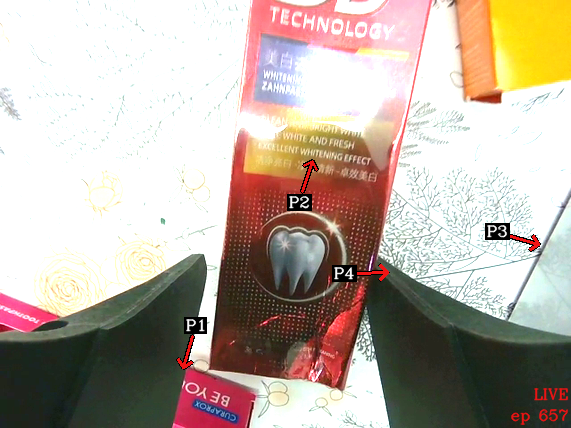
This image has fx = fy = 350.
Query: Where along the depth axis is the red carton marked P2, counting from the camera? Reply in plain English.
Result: That's 4.4 in.
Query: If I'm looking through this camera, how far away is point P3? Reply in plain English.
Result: Depth: 6.2 in.
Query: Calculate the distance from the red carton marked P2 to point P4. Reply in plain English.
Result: About 1.8 in apart.
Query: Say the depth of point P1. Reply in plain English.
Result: About 4.7 in.
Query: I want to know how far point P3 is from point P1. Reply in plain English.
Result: 6.2 in
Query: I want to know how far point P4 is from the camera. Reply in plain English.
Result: Around 4.7 in.
